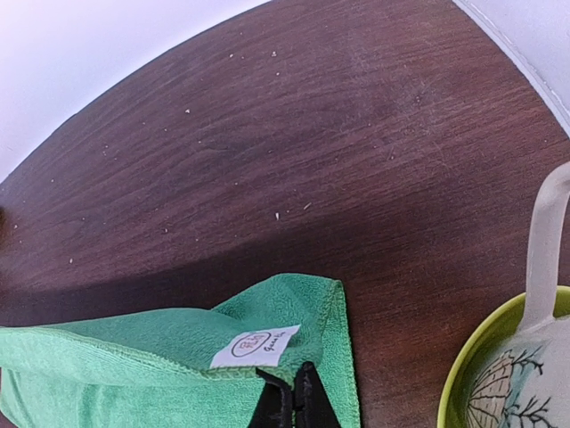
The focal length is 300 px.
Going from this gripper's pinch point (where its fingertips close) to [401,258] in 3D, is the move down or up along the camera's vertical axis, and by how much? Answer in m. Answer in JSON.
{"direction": "up", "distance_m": 0.025}

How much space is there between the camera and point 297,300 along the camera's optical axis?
0.19 metres

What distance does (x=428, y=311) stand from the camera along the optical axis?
16.7 cm

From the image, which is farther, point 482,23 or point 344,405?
point 482,23

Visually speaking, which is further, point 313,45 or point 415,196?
point 313,45

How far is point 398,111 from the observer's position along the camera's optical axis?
22.3 cm

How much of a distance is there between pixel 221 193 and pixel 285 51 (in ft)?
0.56

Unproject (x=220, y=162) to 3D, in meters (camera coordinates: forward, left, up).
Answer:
(0.262, 0.061, 0.044)

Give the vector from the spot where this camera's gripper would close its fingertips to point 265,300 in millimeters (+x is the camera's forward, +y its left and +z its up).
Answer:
(100, 17, -4)

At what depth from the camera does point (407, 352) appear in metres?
0.16

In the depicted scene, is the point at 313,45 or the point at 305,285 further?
the point at 313,45

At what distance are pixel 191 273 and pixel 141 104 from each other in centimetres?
25.1

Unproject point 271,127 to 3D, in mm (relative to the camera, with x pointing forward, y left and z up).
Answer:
(257, 16, 74)

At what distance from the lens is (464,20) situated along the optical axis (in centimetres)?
23.7

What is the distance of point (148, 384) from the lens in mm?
192

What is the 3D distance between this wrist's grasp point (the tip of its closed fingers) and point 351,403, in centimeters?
9.7

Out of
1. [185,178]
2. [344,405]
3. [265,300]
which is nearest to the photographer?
[344,405]

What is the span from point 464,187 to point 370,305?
0.10m

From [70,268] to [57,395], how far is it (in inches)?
6.11

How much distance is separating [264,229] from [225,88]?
17.0 cm

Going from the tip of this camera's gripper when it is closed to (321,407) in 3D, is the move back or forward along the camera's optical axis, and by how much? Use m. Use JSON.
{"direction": "back", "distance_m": 0.028}

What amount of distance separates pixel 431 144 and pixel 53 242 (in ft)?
1.46

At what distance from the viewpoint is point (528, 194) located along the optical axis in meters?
0.17

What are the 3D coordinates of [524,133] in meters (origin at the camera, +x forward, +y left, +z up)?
(0.182, -0.184, 0.062)

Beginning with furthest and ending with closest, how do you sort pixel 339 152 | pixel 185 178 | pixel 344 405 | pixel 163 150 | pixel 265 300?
pixel 163 150, pixel 185 178, pixel 339 152, pixel 265 300, pixel 344 405

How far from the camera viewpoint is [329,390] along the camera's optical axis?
166mm

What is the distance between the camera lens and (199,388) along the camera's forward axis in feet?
0.61
